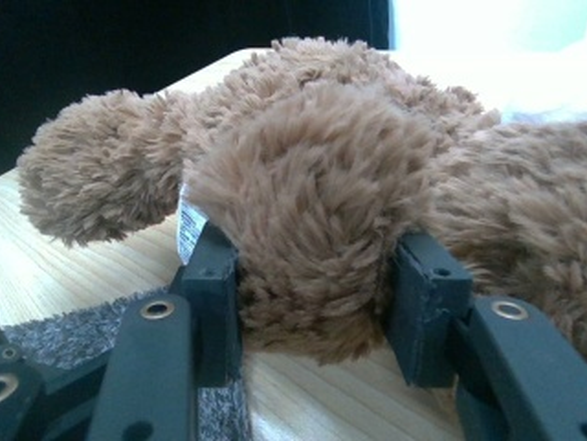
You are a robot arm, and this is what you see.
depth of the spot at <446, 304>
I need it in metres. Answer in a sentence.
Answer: The depth of the spot at <446, 304> is 0.072 metres.
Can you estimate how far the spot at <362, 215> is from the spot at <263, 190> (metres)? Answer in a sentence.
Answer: The spot at <362, 215> lies at a distance from the spot at <263, 190> of about 0.021 metres.
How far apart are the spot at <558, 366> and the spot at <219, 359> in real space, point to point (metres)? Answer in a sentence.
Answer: The distance from the spot at <558, 366> to the spot at <219, 359> is 0.055 metres.
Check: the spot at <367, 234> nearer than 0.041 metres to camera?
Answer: no
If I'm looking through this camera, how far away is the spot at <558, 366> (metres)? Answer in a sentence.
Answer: The depth at the spot at <558, 366> is 0.057 metres.
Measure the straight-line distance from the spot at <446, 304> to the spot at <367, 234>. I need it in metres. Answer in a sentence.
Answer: As the crow flies, the spot at <446, 304> to the spot at <367, 234> is 0.020 metres.
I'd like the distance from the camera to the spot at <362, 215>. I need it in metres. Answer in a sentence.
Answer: In this image, the depth of the spot at <362, 215> is roughly 0.082 metres.
